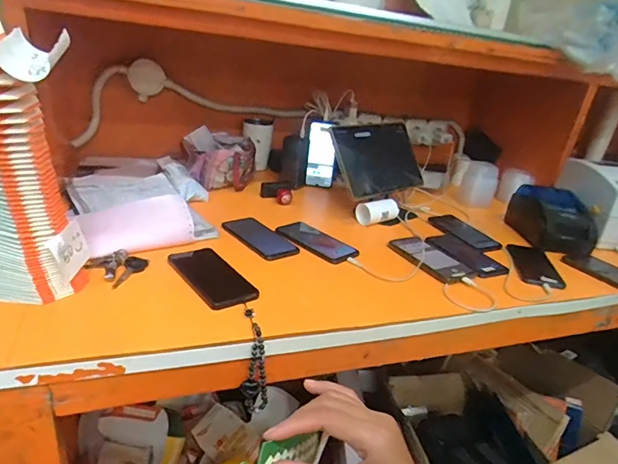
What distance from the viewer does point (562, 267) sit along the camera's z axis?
33.35 inches

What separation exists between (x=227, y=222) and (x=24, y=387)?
0.467 m

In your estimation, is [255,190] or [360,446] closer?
[360,446]

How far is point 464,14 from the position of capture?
1335 millimetres

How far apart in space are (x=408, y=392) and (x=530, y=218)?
0.573 meters

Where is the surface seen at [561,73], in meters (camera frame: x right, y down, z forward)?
(0.607, -0.380, 1.057)

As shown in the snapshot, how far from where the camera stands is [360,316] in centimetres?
69.9

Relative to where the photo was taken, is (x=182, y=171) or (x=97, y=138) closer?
(x=182, y=171)

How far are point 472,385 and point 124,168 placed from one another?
42.37 inches

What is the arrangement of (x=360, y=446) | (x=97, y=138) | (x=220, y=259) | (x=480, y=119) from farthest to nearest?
1. (x=480, y=119)
2. (x=97, y=138)
3. (x=220, y=259)
4. (x=360, y=446)

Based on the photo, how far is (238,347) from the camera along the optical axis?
560 mm

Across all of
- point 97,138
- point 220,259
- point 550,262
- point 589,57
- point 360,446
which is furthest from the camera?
point 97,138

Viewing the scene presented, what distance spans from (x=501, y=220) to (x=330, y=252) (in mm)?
538

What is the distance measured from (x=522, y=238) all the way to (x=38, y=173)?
3.025ft

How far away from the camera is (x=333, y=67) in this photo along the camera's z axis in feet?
4.695

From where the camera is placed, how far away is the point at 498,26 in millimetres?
1616

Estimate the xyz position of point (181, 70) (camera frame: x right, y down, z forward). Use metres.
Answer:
(-0.396, -0.501, 1.393)

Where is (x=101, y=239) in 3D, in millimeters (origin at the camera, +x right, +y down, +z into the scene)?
(-323, 12, 694)

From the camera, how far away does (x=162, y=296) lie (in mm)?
637

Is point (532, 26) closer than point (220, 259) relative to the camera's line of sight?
No

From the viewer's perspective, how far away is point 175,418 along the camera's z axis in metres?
1.076

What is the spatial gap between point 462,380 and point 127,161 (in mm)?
1054

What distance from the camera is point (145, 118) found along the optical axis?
113.2 centimetres
